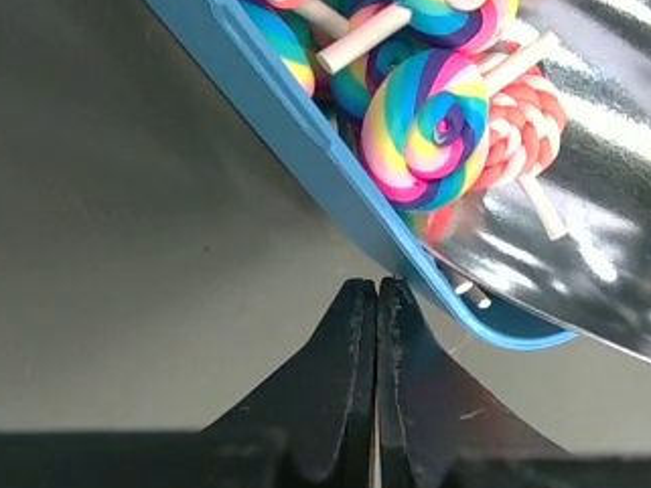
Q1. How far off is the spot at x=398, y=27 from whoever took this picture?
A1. approximately 0.120 metres

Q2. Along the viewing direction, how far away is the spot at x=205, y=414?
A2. approximately 0.171 metres

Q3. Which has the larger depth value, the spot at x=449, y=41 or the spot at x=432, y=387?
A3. the spot at x=449, y=41

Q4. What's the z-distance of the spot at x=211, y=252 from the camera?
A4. approximately 0.156 metres

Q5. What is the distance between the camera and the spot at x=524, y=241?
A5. approximately 0.143 metres

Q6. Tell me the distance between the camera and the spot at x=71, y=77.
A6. approximately 0.128 metres

